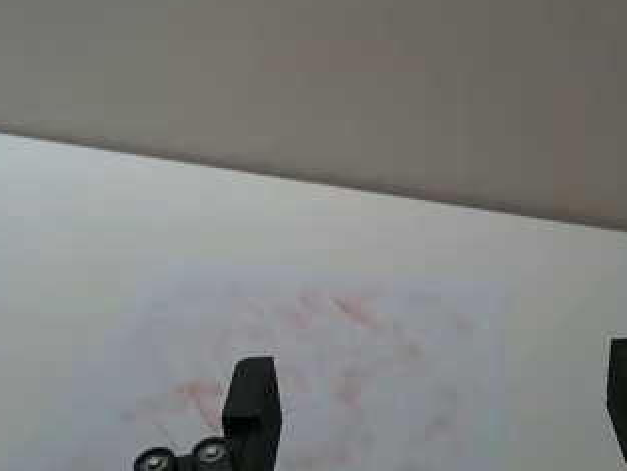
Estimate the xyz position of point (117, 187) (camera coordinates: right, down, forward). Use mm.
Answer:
(-131, -34, 557)

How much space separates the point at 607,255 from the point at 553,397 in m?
0.136

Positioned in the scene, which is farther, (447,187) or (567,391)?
(447,187)

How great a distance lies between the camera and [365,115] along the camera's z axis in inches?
20.73

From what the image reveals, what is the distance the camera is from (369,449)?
0.345 m

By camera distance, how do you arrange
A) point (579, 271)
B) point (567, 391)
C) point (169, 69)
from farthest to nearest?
point (169, 69), point (579, 271), point (567, 391)

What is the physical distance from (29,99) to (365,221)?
28.6 cm

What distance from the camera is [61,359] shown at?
0.405 meters

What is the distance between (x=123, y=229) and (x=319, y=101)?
150 millimetres

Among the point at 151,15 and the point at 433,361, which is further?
the point at 151,15

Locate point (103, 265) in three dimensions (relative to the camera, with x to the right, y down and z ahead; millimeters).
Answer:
(-118, 16, 473)

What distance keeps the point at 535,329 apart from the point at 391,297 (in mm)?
81

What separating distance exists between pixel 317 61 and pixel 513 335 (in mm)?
226

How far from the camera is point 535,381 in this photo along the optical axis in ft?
1.231

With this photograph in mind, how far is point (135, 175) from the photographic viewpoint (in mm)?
572

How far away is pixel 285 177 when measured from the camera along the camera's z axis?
57.3cm

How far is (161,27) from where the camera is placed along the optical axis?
547 mm

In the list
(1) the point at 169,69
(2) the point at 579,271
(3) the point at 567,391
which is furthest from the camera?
(1) the point at 169,69

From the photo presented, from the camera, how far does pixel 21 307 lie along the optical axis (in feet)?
1.449

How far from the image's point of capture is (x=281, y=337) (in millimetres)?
412

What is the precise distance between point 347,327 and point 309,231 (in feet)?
0.326

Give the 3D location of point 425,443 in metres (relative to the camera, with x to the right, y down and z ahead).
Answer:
(0.049, 0.090, 0.346)

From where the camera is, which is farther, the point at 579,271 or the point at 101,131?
the point at 101,131
